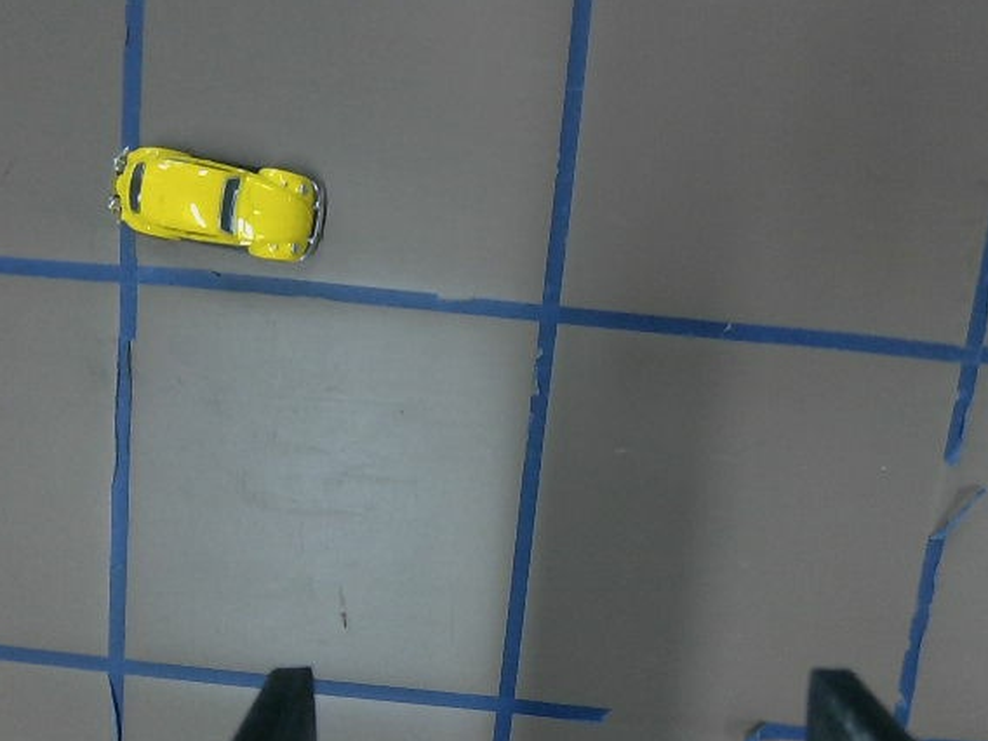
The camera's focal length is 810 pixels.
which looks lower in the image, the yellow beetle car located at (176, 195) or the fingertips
the fingertips
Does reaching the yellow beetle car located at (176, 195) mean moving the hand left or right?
left
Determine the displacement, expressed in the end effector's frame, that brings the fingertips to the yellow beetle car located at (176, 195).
left 178 mm, then up 133 mm, then forward 273 mm
